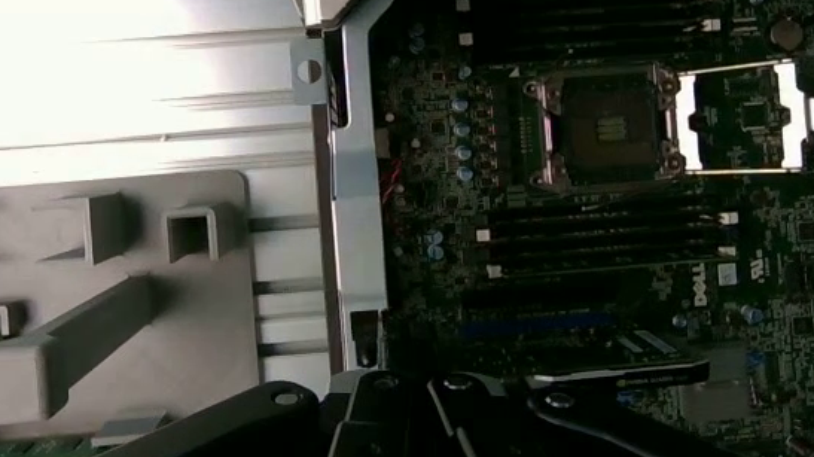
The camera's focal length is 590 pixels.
I need the width of the cpu socket at (607,133).
Options: 46 mm | 25 mm | 83 mm
Answer: 83 mm
What's the distance from my viewpoint to the grey holder block at (104,225)?
Options: 615 mm | 1100 mm | 1968 mm | 343 mm
Answer: 343 mm
Please report the distance between the lens and the cpu socket at (607,133).
Options: 718 mm | 358 mm
Answer: 358 mm
